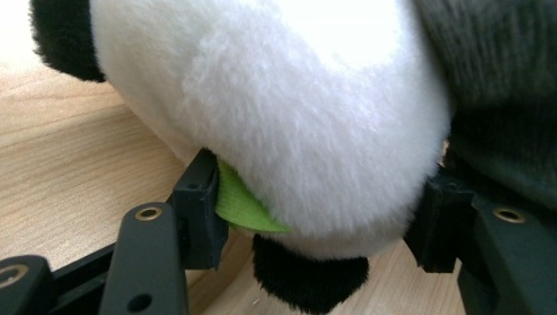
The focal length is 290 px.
Q1. Distance from camera to the point at <145, 299>: does it exceed 0.8 in? Answer yes or no.
A1. yes

Q2. Distance from camera to the point at <422, 239>: does it exceed 5 in? Answer yes or no.
A2. no

Q3. Distance from camera to the point at <306, 175>: does it exceed 4 in? Answer yes or no.
A3. no

